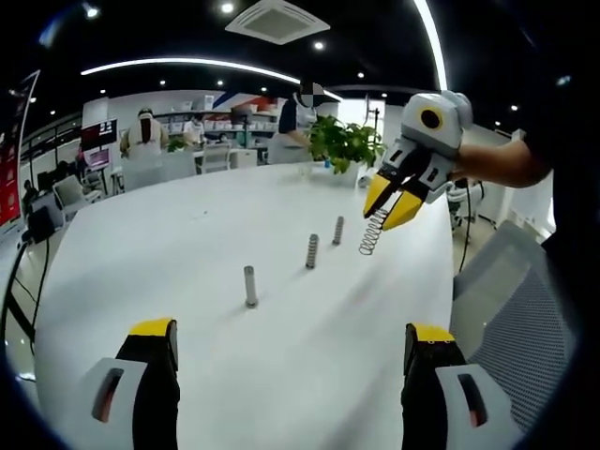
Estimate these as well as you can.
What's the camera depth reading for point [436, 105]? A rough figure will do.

14 cm.

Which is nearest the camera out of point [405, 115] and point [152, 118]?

Point [405, 115].

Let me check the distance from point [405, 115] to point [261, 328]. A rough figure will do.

30 cm.

